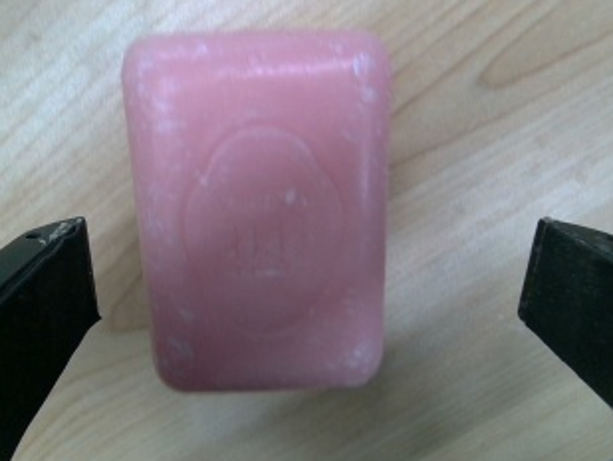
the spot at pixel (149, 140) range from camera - 80mm
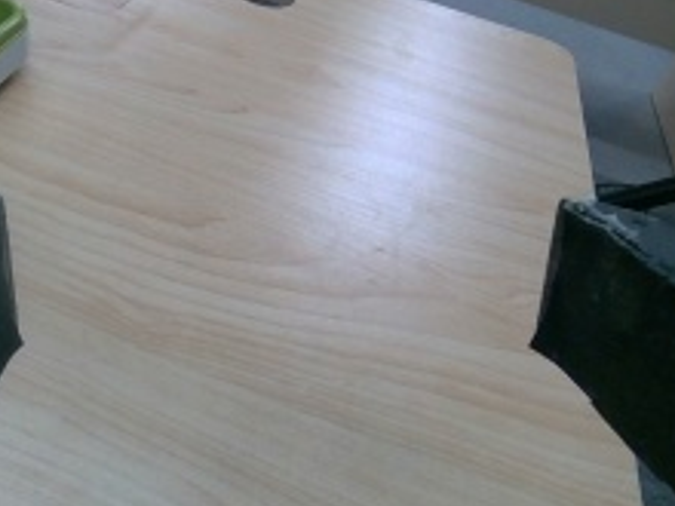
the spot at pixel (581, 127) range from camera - 472mm
